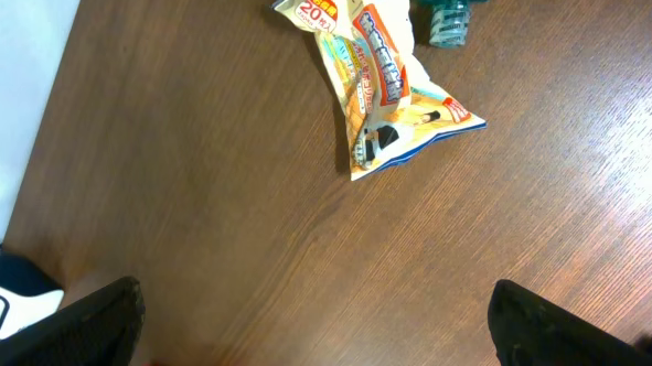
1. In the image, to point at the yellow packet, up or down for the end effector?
up
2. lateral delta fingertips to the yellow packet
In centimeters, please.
right: 2.7 cm
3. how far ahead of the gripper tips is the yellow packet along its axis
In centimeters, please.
roughly 26.4 cm
